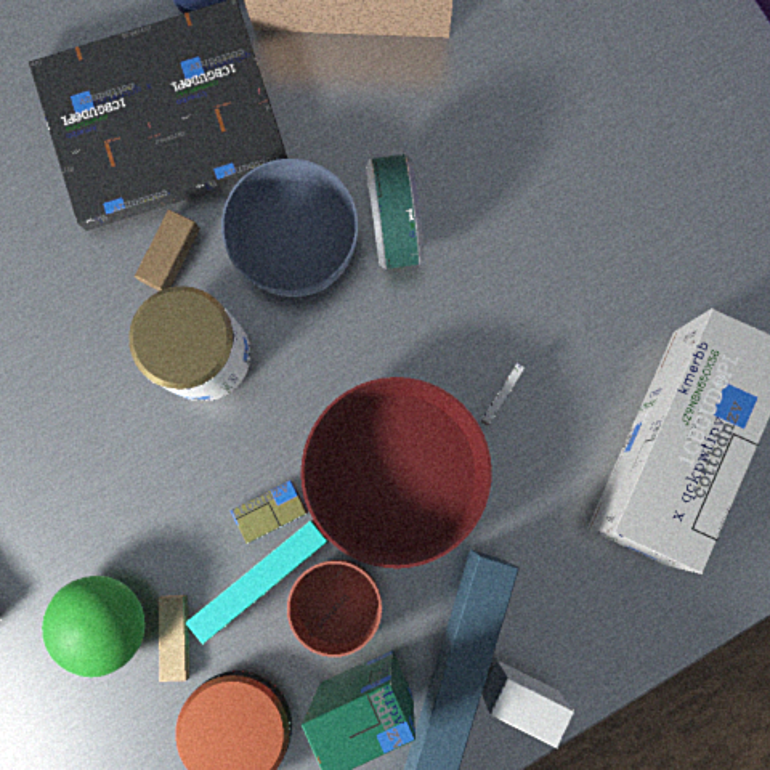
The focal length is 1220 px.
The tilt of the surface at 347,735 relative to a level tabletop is 0°.
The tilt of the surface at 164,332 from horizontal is 0°.
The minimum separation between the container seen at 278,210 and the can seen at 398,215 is 0.5 inches.
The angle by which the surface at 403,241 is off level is 46°.
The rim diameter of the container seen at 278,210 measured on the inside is 4.0 inches.
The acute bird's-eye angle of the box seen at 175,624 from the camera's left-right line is 88°.
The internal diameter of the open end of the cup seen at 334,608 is 2.6 inches.
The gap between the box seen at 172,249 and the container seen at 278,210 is 1.0 inches.
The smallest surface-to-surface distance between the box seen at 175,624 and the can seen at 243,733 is 0.4 inches.
